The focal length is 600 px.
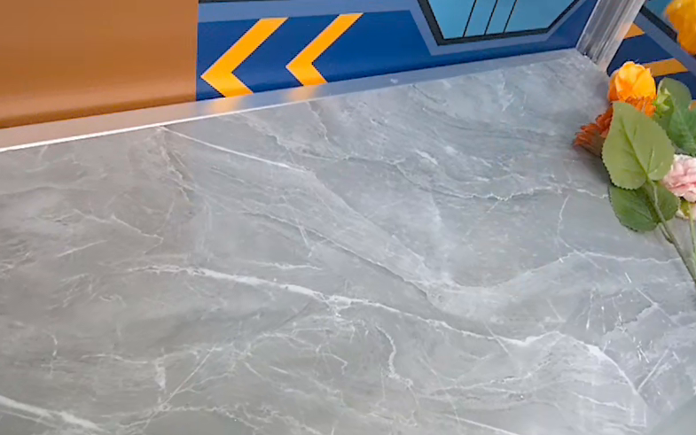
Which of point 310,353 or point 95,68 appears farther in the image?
point 95,68

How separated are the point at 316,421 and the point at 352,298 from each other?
0.097 meters

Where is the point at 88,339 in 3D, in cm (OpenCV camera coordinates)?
(-14.8, 7.0, 38.4)

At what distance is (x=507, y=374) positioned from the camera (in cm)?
42.4

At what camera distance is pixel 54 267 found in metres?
0.414

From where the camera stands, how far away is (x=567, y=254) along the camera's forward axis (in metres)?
0.526

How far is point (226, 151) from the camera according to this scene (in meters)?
0.519

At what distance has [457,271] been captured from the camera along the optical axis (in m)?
0.484

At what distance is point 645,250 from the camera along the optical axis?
55.8 centimetres

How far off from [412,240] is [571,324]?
0.149 meters

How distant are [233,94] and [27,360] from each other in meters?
0.307

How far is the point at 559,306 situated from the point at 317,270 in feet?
0.670

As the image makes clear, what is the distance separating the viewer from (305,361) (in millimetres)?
400

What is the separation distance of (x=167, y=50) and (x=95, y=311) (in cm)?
23.2

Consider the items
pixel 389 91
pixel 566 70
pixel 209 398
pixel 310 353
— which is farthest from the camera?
pixel 566 70

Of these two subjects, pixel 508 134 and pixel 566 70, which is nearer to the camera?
pixel 508 134

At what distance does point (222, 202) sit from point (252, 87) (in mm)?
168

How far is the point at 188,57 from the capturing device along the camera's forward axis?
55.5 centimetres

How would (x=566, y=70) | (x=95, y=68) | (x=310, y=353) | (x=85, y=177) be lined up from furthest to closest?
(x=566, y=70)
(x=95, y=68)
(x=85, y=177)
(x=310, y=353)

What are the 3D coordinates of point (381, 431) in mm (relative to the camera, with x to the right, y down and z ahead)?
(23, 129, 375)

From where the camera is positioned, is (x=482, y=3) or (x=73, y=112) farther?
(x=482, y=3)

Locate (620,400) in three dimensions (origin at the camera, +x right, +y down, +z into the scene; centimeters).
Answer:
(21.3, 13.3, 42.6)

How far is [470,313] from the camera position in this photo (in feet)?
1.494
